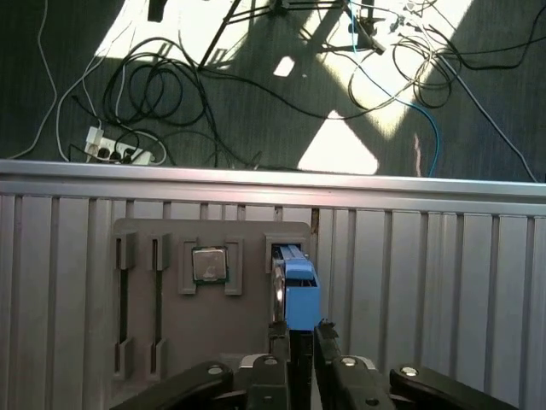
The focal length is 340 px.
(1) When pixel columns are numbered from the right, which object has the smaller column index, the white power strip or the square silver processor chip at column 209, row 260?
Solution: the square silver processor chip
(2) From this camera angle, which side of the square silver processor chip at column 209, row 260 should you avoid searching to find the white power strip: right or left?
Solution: right
